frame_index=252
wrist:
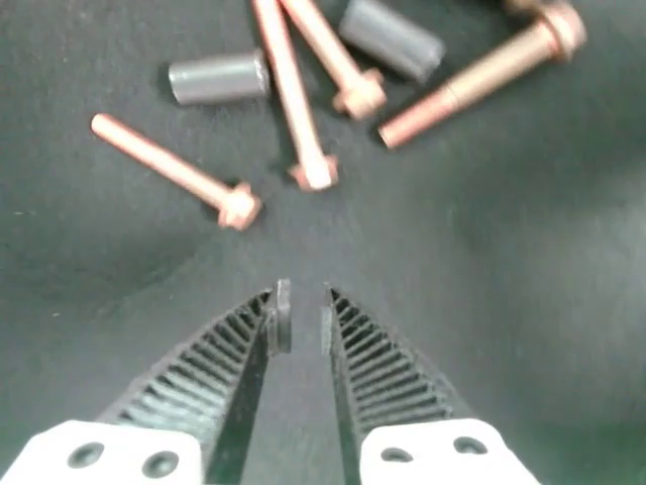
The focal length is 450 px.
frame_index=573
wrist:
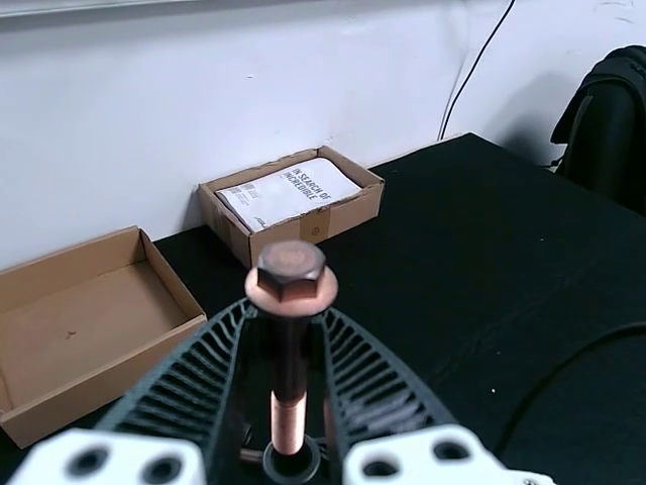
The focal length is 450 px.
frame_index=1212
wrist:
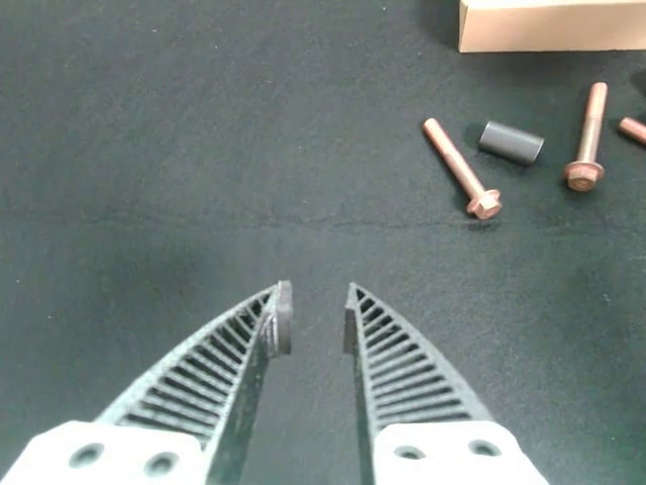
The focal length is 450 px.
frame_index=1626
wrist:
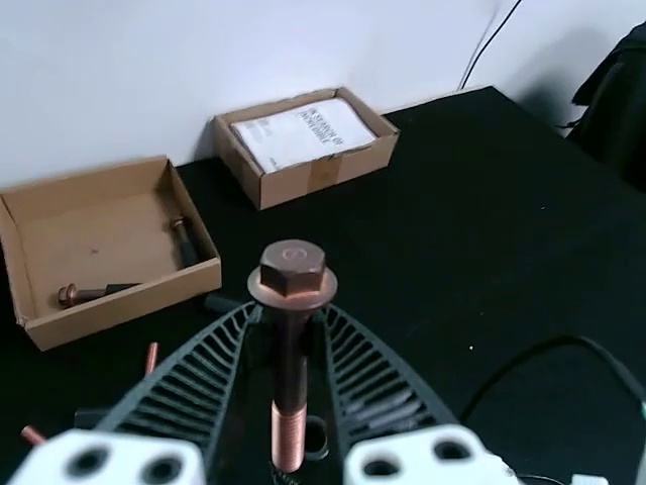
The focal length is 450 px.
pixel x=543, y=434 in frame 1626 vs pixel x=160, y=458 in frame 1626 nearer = Pixel x=160, y=458 in frame 1626.
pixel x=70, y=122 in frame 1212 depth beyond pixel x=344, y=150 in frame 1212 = 5.9 cm.
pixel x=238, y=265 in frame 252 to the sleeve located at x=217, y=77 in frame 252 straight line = 7.5 cm.
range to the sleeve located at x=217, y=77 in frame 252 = 16.8 cm.
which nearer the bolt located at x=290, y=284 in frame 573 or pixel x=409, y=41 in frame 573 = The bolt located at x=290, y=284 in frame 573.
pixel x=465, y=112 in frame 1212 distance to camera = 29.8 cm.
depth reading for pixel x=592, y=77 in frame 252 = 16.6 cm.
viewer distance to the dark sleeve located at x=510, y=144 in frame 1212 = 27.2 cm.
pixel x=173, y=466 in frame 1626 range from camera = 7.3 cm.
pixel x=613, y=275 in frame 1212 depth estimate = 24.4 cm.
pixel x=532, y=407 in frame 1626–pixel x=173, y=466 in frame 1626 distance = 40.4 cm.
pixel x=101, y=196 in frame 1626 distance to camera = 48.6 cm.
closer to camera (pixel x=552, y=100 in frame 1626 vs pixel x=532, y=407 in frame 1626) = Pixel x=532, y=407 in frame 1626.
